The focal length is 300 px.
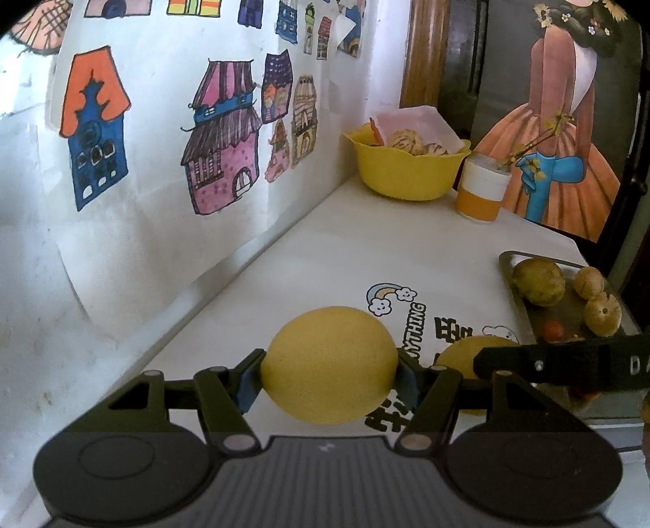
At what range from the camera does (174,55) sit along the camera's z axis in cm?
11.7

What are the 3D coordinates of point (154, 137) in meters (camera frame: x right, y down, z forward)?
(-0.098, -0.082, 0.136)

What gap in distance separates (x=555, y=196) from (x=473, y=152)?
1.733 ft

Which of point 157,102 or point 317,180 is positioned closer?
point 157,102

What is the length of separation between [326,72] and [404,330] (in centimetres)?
32.5

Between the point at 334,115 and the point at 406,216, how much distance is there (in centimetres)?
18.4

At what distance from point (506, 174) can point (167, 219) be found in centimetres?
46.5

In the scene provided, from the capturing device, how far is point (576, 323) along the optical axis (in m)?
0.255

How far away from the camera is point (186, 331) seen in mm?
211

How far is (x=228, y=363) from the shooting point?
194mm

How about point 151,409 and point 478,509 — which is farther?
point 151,409

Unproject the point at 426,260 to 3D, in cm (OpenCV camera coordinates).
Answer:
(11.3, -2.5, 33.3)

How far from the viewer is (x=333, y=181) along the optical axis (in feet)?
1.560

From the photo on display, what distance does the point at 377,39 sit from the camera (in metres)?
0.449

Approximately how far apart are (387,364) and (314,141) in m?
0.303

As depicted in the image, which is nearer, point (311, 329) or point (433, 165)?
point (311, 329)

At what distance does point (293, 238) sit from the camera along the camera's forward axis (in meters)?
0.341

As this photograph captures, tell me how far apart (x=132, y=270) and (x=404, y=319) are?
0.683 ft

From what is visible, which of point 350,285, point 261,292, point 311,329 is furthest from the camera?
point 350,285

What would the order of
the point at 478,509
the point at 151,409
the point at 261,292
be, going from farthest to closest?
1. the point at 261,292
2. the point at 151,409
3. the point at 478,509

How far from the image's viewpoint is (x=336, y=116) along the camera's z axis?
40.3 centimetres

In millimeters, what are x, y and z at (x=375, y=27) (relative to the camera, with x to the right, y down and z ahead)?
(96, -504, 430)

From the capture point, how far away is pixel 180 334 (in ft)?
0.677
